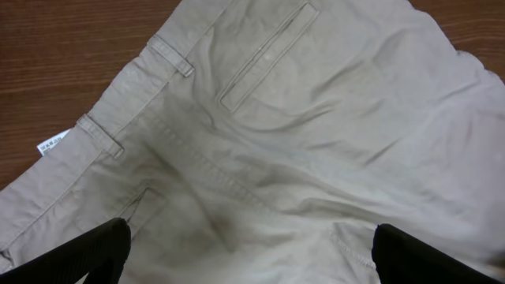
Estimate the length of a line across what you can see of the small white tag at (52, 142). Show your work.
Physical size ≈ 3.6 cm
Edges: (39, 151), (70, 130)
Size in pixels = √((70 - 39)² + (151 - 130)²) = 37 px
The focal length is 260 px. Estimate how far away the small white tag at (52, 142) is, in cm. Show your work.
Depth = focal length × physical size / size in pixels = 260 × 3.6 / 37 = 25.3 cm
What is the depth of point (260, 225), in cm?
30.7
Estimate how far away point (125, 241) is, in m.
0.095
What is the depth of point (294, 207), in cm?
30.8
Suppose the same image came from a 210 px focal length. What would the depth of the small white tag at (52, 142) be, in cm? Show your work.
Depth = focal length × physical size / size in pixels = 210 × 3.6 / 37 = 20.4 cm
